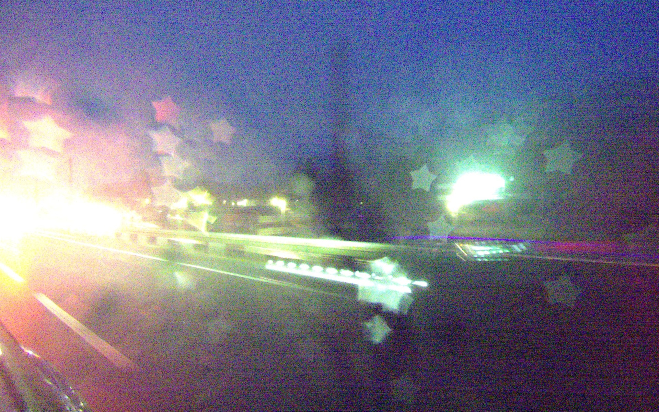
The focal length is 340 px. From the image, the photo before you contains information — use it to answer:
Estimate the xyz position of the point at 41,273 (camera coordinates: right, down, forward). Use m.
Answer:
(-7.01, 1.65, 8.47)

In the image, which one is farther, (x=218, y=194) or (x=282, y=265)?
(x=218, y=194)

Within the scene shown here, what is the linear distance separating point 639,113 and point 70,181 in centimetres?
6013

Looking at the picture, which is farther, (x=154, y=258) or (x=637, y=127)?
(x=637, y=127)

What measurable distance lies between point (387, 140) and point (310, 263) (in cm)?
1226

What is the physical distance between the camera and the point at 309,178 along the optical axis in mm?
50166

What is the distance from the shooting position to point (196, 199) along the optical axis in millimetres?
46664

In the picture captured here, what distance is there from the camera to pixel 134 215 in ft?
224

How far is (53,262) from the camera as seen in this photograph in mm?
10528

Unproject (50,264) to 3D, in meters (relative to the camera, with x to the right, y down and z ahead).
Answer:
(-8.16, 1.71, 10.19)

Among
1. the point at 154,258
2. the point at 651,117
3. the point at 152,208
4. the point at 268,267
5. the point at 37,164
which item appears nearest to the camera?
the point at 37,164

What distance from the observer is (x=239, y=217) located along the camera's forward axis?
6668cm

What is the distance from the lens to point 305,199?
166ft

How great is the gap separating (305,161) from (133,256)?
134ft

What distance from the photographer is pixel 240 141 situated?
8.98 ft

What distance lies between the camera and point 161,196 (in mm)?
55293

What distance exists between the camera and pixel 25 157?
3.37 metres

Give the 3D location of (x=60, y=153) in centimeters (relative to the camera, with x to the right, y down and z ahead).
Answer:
(-259, -49, 335)

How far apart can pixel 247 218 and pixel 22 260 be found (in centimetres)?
5280

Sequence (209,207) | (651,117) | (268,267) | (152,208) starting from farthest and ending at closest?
1. (152,208)
2. (209,207)
3. (268,267)
4. (651,117)

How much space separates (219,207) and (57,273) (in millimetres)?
36660

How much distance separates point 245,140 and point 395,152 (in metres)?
40.0

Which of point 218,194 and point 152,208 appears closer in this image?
point 218,194
